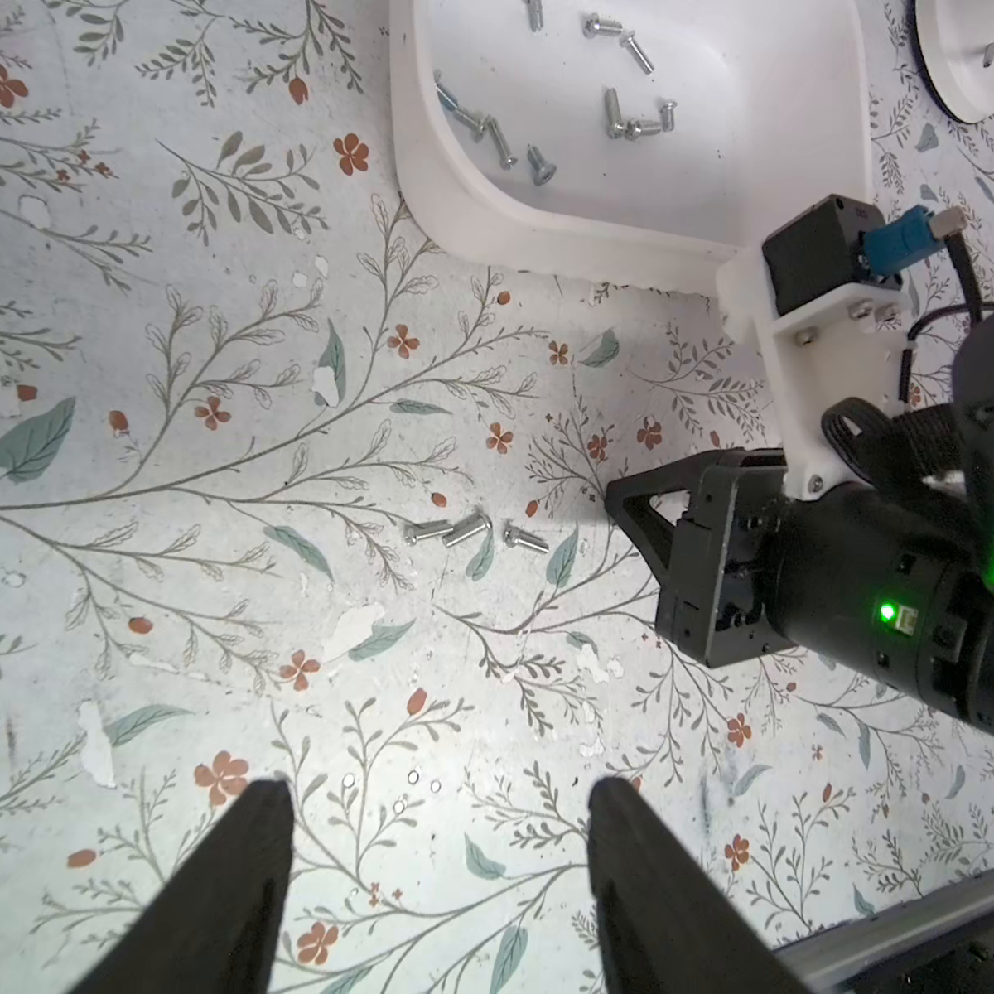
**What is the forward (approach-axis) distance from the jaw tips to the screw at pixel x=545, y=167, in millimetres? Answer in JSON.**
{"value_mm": 251}

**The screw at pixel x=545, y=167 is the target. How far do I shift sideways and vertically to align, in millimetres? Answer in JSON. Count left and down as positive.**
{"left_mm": -47, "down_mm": -98}

